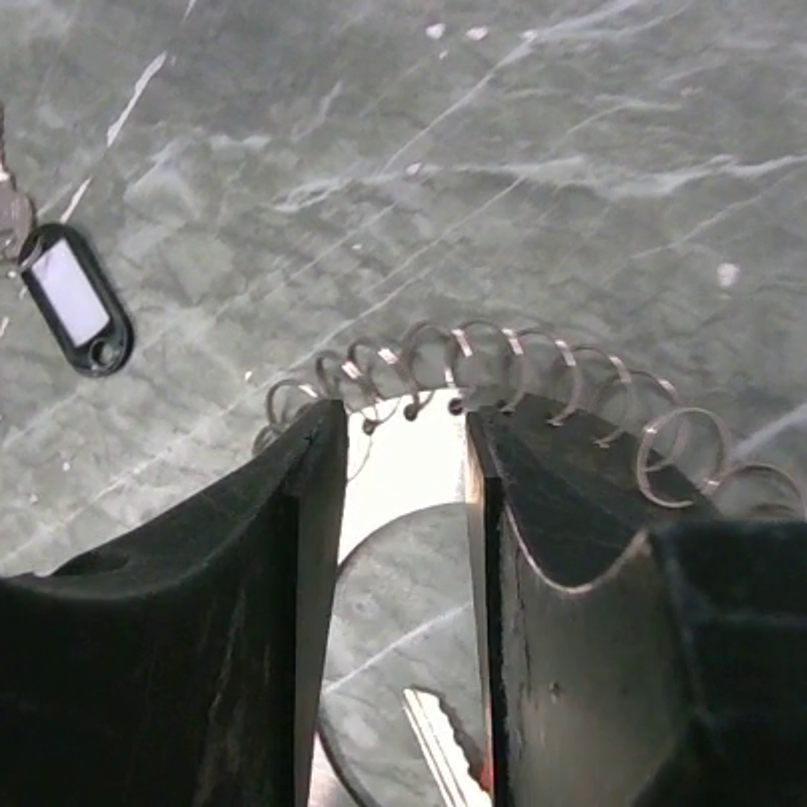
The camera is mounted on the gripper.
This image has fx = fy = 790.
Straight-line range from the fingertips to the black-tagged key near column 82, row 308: 12.2 cm.
